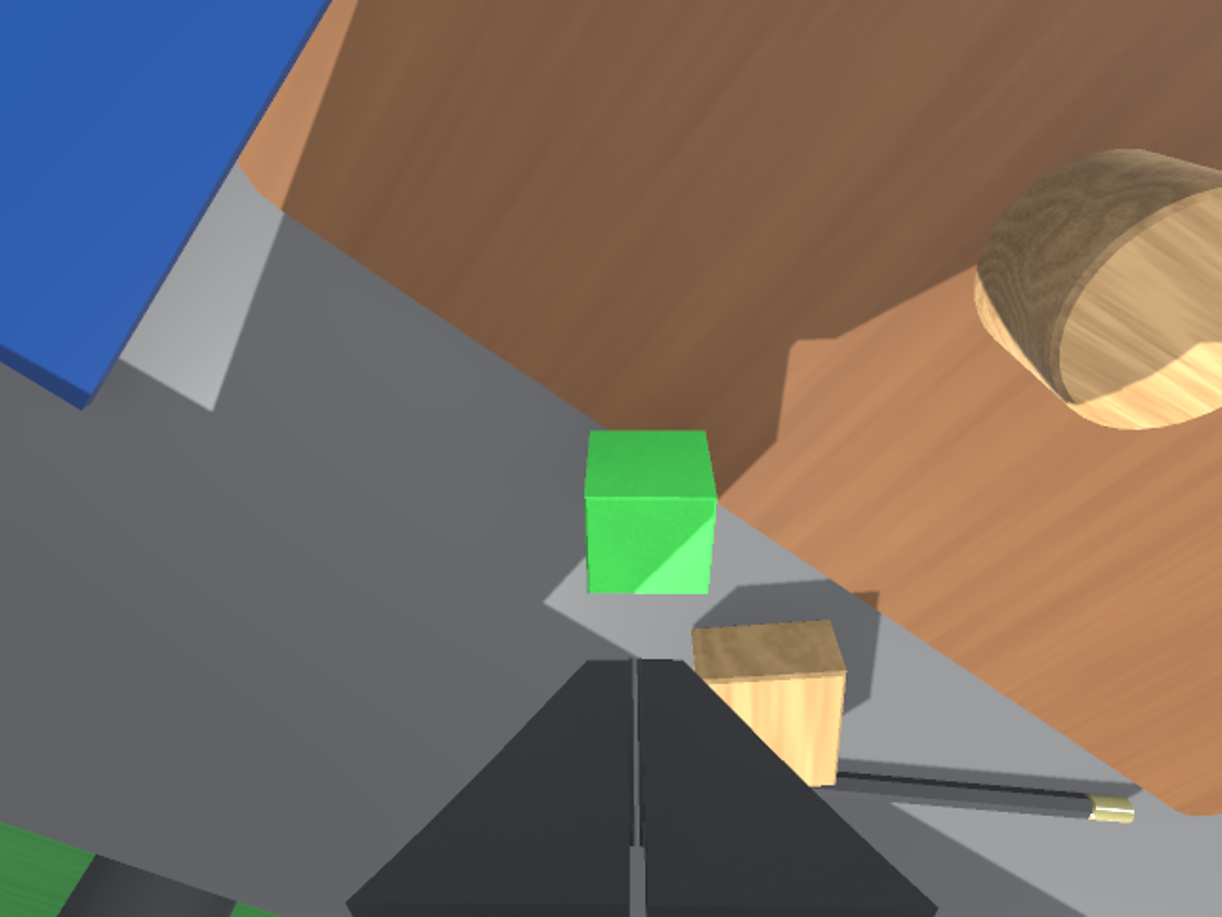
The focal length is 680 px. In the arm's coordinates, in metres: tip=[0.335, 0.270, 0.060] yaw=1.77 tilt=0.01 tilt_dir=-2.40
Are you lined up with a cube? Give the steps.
Cube: at (648, 512)
Where the gripper would land: (634, 579)
Offset right in the picture ~ 0.003 m
Offset up in the picture ~ 0.017 m
Picture right, in the arm's axes = (cos(yaw), sin(yaw)) = (cos(1.77), sin(1.77)) = (-0.198, 0.980)
Picture up, in the arm's axes = (-sin(yaw), cos(yaw)) = (-0.980, -0.198)
Move = offset right * picture right + offset up * picture up = 0.003 * (-0.198, 0.980) + 0.017 * (-0.980, -0.198) = (-0.017, 0.000) m
New position = tip + move = (0.335, 0.270) + (-0.017, 0.000) = (0.318, 0.270) m
Length of the move = sqrt((-0.017)**2 + 0.000**2) = 0.017 m
Lined up (within 0.02 m)? 0.017 < 0.02, so yes
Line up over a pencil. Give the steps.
Pencil: at (978, 797)
Where the gripper would land: (634, 579)
Offset right in the picture ~ 0.107 m
Offset up in the picture ~ -0.112 m
Picture right, in the arm's axes = (cos(yaw), sin(yaw)) = (cos(1.77), sin(1.77)) = (-0.198, 0.980)
Picture up, in the arm's axes = (-sin(yaw), cos(yaw)) = (-0.980, -0.198)
Move = offset right * picture right + offset up * picture up = 0.107 * (-0.198, 0.980) + (-0.112) * (-0.980, -0.198) = (0.089, 0.127) m
New position = tip + move = (0.335, 0.270) + (0.089, 0.127) = (0.424, 0.397) m
Length of the move = sqrt(0.089**2 + 0.127**2) = 0.155 m
Lined up to begin with (within 0.02 m)? 0.155 >= 0.02, so no
